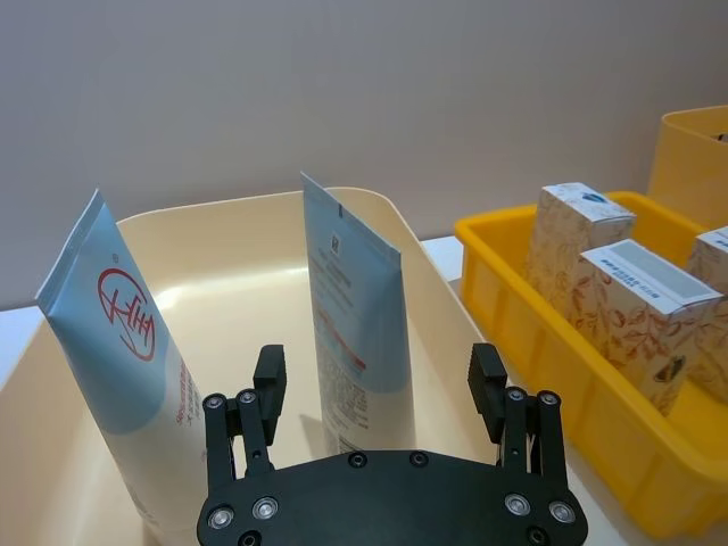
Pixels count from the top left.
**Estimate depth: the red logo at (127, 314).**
about 6.7 inches

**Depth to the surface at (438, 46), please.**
about 15.0 inches

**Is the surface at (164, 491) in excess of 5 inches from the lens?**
yes

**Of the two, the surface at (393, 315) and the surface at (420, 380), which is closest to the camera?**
the surface at (393, 315)

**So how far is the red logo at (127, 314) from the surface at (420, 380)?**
about 8.2 inches

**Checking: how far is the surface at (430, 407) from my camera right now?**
about 11.9 inches

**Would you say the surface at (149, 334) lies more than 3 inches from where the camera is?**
yes

